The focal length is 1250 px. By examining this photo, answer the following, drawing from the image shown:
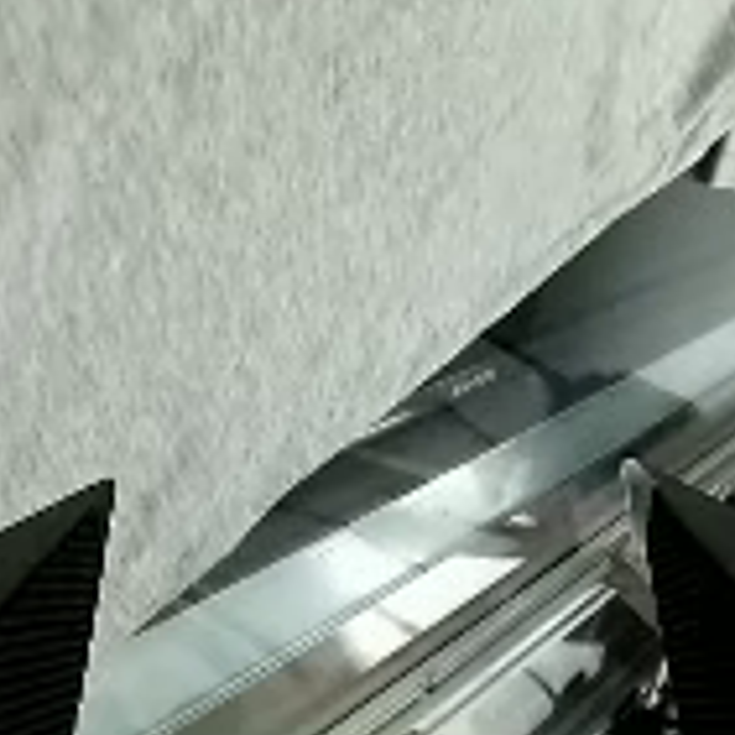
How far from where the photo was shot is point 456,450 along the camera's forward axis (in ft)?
1.459

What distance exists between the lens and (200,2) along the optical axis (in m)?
0.246

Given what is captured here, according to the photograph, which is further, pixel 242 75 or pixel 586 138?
pixel 586 138

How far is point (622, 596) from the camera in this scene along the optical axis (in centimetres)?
57.6

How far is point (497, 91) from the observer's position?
1.133 ft

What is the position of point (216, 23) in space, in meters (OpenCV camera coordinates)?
(-0.031, -0.070, 0.252)

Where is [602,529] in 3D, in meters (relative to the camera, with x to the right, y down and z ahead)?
(0.110, 0.076, 0.588)

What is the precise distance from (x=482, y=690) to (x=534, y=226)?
0.200m

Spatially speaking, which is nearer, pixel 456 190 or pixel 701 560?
pixel 701 560

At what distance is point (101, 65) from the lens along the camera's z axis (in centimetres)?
23.3

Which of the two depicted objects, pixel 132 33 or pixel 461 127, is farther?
pixel 461 127

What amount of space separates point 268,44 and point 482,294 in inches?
5.72

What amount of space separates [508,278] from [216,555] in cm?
13.0

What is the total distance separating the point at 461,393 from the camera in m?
0.433

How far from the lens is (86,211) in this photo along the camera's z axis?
243mm

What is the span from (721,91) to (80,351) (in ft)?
0.977

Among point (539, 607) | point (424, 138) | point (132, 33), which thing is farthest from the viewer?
point (539, 607)

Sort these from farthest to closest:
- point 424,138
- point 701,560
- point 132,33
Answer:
point 424,138
point 132,33
point 701,560

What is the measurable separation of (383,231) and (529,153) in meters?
0.068

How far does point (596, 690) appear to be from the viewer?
673 mm

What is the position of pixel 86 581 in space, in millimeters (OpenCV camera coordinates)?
(-25, 19, 112)

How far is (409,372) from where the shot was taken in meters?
0.378

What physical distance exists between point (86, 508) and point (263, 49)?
173 millimetres
